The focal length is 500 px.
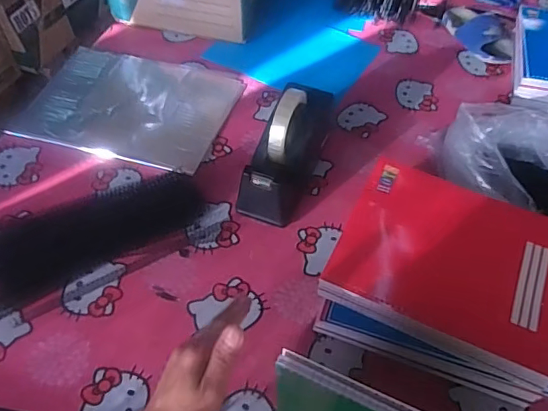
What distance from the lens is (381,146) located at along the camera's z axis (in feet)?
2.646

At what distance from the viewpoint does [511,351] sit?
0.505m

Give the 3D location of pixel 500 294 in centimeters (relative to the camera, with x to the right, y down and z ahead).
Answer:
(24.5, 9.6, 53.5)

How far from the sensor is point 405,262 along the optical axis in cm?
55.0

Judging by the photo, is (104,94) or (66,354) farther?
(104,94)

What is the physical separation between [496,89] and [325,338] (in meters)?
0.591

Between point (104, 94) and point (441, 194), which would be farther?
point (104, 94)

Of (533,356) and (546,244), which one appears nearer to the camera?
(533,356)

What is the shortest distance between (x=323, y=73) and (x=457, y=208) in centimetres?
41.8

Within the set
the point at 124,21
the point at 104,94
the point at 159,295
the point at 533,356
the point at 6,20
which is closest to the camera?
the point at 533,356

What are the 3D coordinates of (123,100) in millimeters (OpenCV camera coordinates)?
(-259, -181, 870)

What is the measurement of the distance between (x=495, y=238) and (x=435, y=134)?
0.954ft

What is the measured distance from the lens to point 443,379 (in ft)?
1.894

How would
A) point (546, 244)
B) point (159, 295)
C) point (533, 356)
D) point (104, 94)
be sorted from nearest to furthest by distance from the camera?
point (533, 356)
point (546, 244)
point (159, 295)
point (104, 94)

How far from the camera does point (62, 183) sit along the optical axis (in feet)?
2.477

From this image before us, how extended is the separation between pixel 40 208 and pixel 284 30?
0.571m

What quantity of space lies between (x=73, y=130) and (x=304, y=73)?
409 millimetres

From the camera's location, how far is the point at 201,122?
0.847m

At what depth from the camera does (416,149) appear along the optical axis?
2.610 ft

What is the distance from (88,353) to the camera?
59.6cm

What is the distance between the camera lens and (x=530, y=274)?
54.9cm

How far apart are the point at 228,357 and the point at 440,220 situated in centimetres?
30.0

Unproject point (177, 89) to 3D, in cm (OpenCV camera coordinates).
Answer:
(-17.1, -20.8, 89.6)
